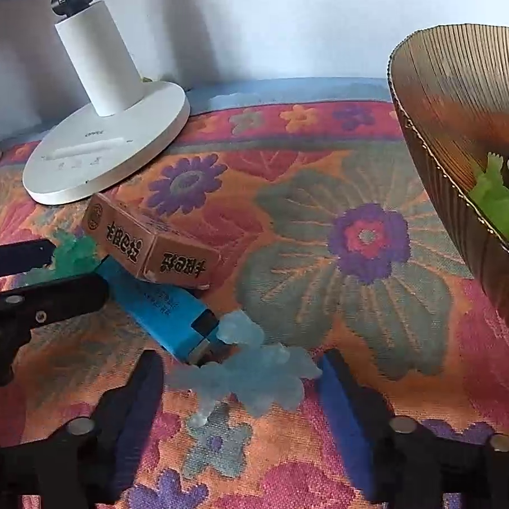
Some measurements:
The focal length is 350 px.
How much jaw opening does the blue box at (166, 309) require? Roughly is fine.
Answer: 1 in
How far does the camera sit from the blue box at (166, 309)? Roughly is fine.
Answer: 6 in
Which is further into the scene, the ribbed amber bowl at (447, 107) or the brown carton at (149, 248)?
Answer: The ribbed amber bowl
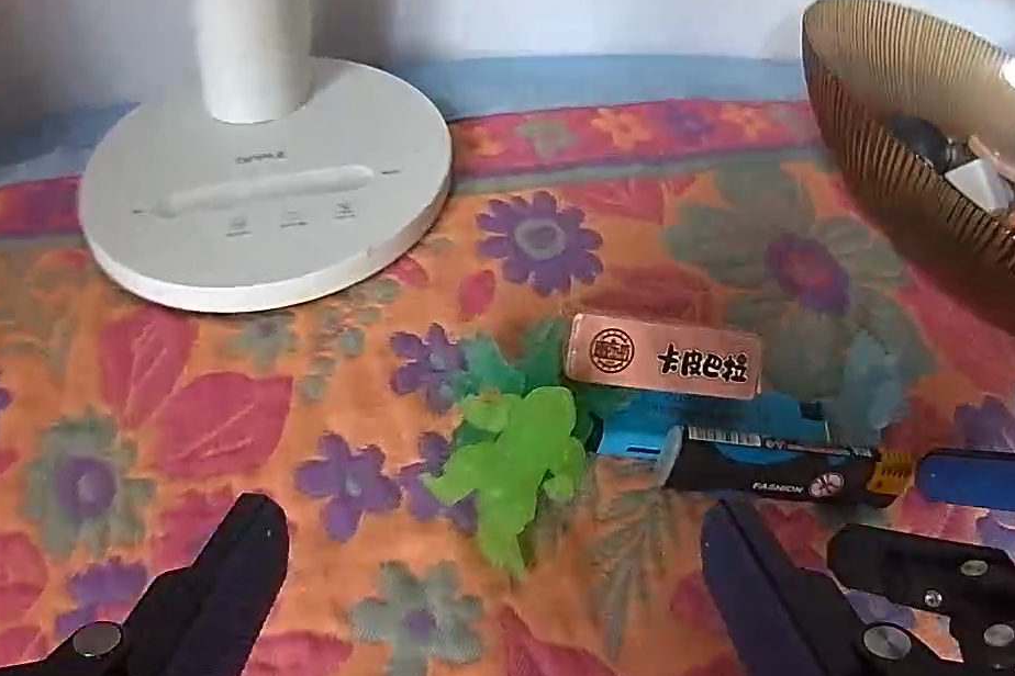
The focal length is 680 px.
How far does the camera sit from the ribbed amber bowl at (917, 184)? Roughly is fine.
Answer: 8 in
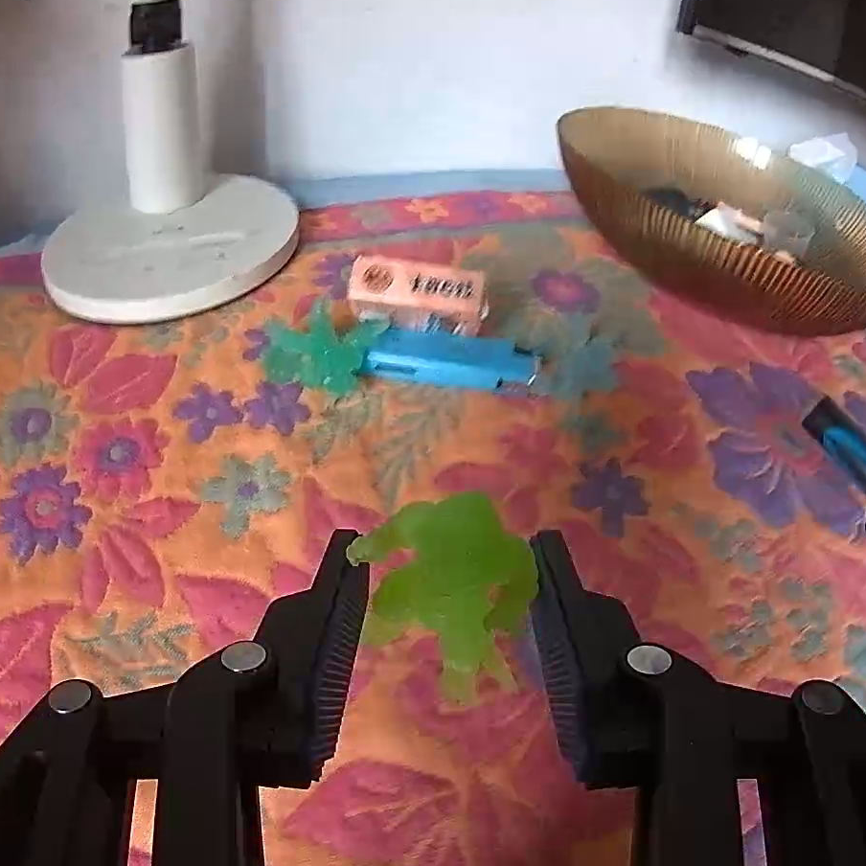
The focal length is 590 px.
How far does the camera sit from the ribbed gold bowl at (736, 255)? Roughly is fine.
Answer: 10 in
